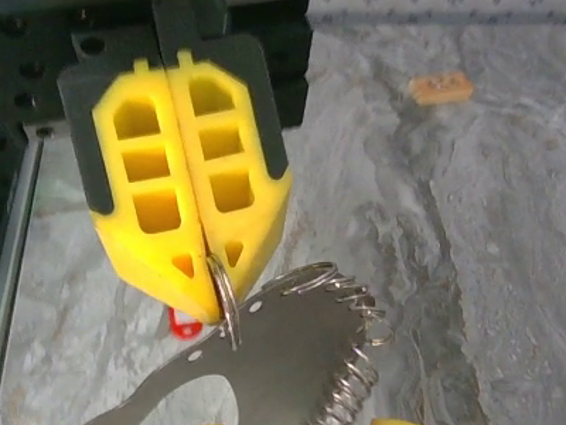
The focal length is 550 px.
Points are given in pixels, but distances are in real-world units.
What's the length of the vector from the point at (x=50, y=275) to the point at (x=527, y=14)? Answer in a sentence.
In the real scene, the point at (x=50, y=275) and the point at (x=527, y=14) are separated by 70.1 cm, point to point.
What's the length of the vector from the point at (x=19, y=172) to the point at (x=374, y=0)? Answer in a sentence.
In the real scene, the point at (x=19, y=172) and the point at (x=374, y=0) are separated by 48.4 cm, point to point.
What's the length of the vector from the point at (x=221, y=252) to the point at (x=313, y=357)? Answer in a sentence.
In the real scene, the point at (x=221, y=252) and the point at (x=313, y=357) are separated by 3.4 cm, point to point.
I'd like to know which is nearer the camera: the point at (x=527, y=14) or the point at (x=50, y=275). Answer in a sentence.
From the camera's viewpoint, the closer of the point at (x=527, y=14) and the point at (x=50, y=275) is the point at (x=50, y=275).
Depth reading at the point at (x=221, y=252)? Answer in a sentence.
The estimated depth of the point at (x=221, y=252) from the camera is 13.6 cm.
